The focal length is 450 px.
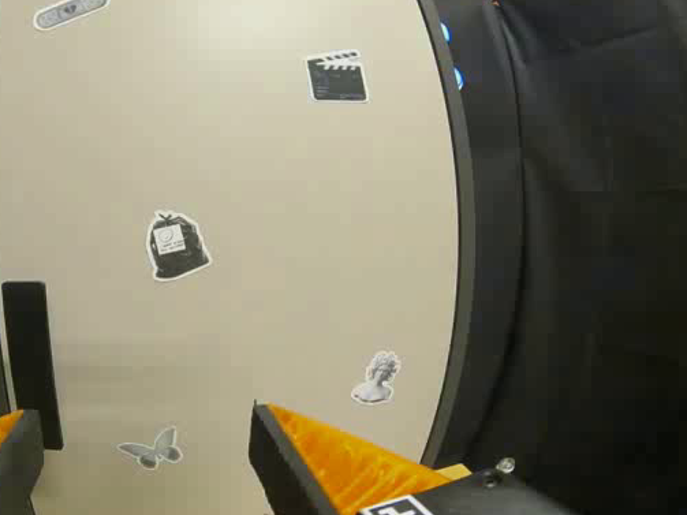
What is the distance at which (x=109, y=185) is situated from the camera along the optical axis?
10.59 inches

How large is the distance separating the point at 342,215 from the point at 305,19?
176 mm

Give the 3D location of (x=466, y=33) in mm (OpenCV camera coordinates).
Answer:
(392, -625, 1020)

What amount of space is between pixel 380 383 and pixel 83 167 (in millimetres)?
295

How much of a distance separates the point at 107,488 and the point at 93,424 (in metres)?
0.078

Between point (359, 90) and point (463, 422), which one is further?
point (463, 422)

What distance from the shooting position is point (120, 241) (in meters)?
0.275

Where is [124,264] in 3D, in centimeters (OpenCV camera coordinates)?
(-14.7, 0.6, 27.8)

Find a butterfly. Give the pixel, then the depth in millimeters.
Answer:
[155, 452], 301 millimeters

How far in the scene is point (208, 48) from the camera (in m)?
0.285

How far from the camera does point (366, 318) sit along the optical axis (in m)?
0.343

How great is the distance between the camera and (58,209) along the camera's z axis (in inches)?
10.14

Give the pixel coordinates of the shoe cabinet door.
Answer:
[221,172]

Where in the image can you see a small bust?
(377, 380)

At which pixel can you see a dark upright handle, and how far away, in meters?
[33,361], 0.253 meters

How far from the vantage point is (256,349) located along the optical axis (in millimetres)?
317

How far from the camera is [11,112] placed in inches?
9.36

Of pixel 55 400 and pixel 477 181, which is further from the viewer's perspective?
pixel 477 181

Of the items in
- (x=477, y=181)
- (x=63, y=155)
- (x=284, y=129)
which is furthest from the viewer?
(x=477, y=181)

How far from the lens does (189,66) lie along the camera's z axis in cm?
28.1

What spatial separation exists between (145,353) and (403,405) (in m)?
0.218

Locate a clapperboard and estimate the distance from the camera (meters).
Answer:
(338, 78), 0.320 meters
